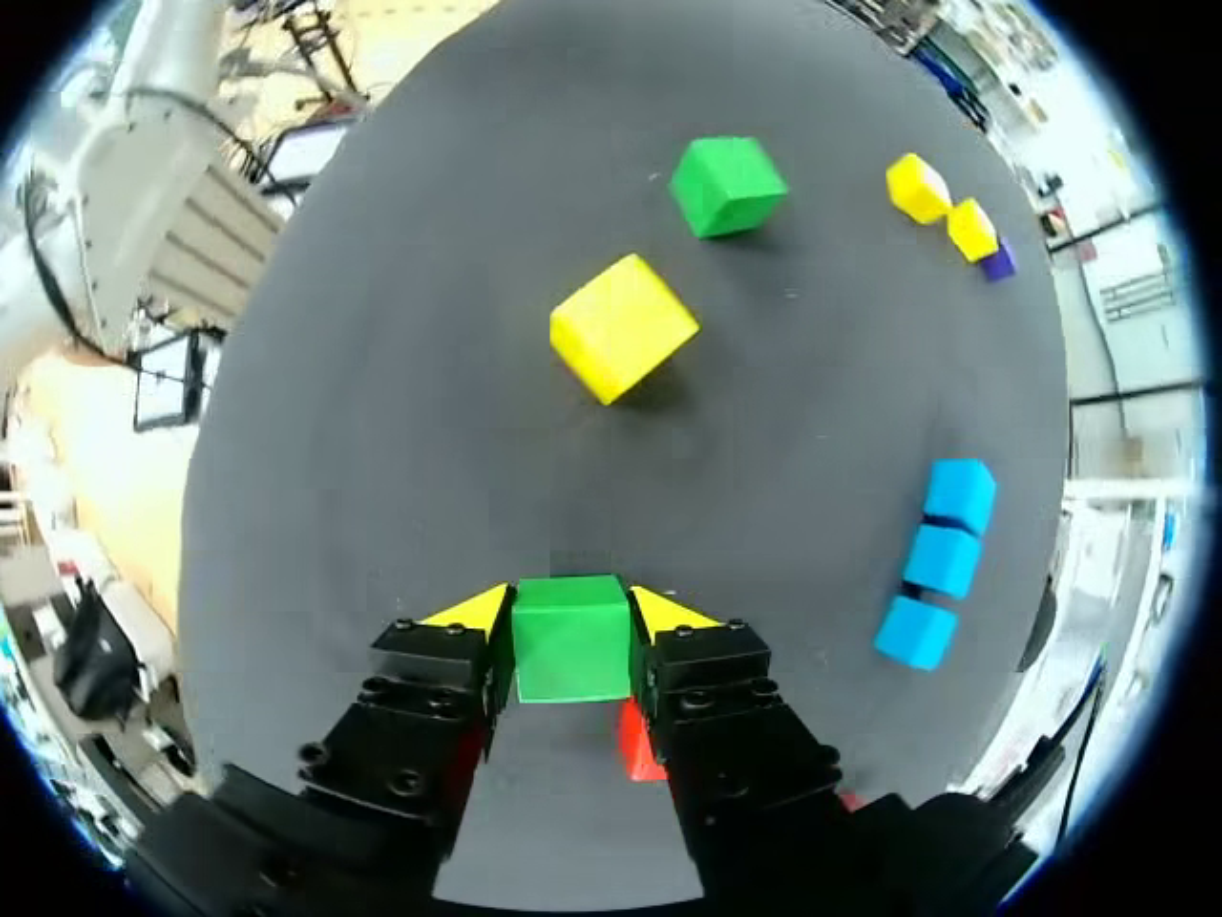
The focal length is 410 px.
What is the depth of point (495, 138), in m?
0.135
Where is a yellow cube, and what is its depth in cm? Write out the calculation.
Pixel: (621, 323)
Edge pixels: (585, 286), (652, 367)
Span in the image = √((652 − 585)² + (367 − 286)²) = 105 px
Physical span ≈ 2.9 cm
Depth = focal length × physical span ÷ span in the image = 410 × 2.9 ÷ 105 = 11.3 cm
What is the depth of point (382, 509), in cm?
12.8
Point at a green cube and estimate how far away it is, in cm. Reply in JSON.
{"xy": [728, 186], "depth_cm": 11.2}
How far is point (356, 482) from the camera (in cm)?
12.8
